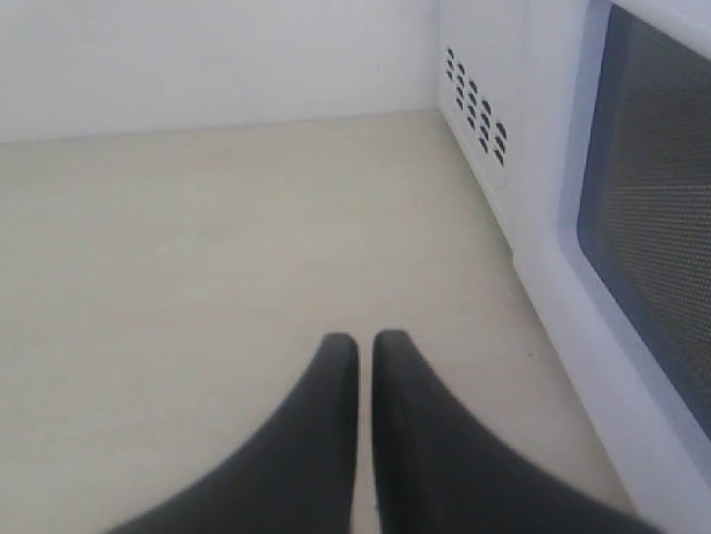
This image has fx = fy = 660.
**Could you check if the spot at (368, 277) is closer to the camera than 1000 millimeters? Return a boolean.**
true

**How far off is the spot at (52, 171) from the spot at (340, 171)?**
about 262 millimeters

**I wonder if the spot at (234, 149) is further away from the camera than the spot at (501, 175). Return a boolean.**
true

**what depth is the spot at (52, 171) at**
about 606 millimeters

